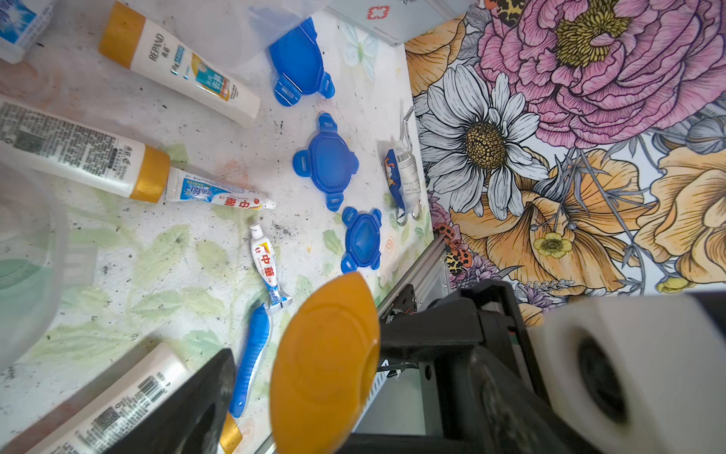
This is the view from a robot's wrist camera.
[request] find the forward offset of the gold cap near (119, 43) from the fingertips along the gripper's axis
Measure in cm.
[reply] 16.0
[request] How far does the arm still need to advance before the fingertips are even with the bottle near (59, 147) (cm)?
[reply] 10.3
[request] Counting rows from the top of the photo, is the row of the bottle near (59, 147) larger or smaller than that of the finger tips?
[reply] smaller
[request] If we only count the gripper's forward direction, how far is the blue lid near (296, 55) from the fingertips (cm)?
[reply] 30.8
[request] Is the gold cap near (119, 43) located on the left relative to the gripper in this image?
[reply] yes
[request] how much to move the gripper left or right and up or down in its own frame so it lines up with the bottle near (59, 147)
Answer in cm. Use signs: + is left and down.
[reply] 19.0, -5.3
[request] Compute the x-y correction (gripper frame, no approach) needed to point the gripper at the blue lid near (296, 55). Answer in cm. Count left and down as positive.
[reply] 7.3, -11.6
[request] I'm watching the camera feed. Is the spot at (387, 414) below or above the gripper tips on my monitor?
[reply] below
